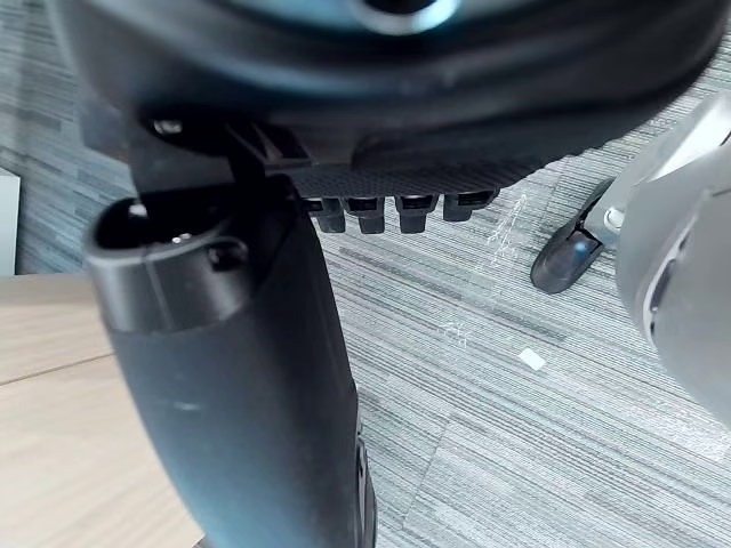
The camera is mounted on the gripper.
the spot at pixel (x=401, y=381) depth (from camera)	665 millimeters
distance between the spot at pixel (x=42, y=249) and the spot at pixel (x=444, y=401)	1263 millimeters
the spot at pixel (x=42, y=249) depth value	1058 millimeters
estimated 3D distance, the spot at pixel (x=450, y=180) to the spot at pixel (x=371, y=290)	591 millimeters
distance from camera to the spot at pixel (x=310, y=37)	39 millimeters
